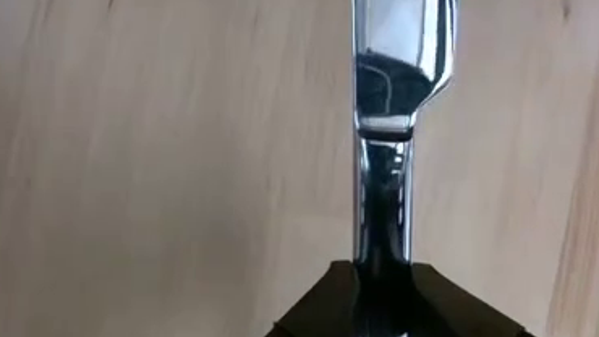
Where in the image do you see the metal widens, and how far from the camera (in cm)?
(405, 17), 8.9 cm

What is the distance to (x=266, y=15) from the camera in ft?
0.356

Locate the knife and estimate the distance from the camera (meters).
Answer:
(381, 255), 0.095 meters

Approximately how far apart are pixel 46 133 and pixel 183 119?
0.078 feet

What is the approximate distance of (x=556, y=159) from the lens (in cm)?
18.6

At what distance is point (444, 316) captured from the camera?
0.076 meters

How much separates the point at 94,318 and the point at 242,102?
0.160 feet

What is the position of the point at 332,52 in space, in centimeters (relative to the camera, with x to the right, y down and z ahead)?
(0.8, -2.6, 12.0)

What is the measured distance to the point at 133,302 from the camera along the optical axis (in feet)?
0.314

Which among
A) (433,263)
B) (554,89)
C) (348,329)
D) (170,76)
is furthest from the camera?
(554,89)

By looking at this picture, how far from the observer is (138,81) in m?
0.094

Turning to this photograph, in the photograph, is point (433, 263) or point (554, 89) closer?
point (433, 263)

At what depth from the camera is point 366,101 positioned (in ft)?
0.301

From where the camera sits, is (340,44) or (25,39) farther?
(340,44)

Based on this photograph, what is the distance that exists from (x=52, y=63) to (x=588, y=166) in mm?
192

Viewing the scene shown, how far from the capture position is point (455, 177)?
15.1 centimetres

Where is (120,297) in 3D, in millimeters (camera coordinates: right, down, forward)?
(-32, 23, 94)

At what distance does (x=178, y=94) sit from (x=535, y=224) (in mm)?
137

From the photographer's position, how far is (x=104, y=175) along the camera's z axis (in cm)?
9.1
